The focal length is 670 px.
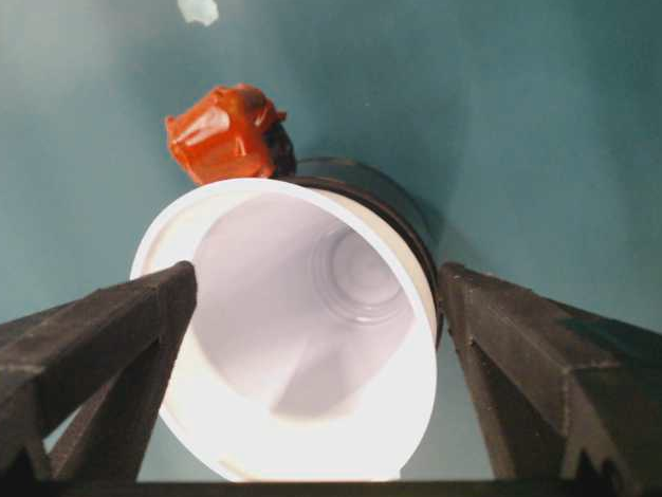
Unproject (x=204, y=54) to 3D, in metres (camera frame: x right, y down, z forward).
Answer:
(-0.043, -0.067, 0.230)

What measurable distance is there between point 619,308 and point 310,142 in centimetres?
12.5

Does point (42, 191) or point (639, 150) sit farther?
point (42, 191)

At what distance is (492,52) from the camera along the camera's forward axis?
219 mm

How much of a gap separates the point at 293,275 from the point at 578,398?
0.16 m

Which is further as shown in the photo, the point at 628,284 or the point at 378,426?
the point at 628,284

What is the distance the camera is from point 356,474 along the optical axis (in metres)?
0.17

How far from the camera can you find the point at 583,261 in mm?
232

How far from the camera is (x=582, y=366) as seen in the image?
6.8cm

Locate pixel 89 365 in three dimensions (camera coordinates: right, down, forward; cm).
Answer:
(-2.8, 1.4, 7.7)

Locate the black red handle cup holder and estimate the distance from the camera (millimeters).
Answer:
(382, 186), 229 millimeters

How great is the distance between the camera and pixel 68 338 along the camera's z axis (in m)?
0.07

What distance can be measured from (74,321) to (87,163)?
178 mm

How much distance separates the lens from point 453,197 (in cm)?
23.2

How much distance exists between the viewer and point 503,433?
96 mm

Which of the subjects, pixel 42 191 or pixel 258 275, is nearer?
pixel 258 275

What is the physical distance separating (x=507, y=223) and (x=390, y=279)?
0.148ft

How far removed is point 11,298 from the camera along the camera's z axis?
0.26 meters

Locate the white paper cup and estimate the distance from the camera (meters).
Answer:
(309,346), 0.213 meters
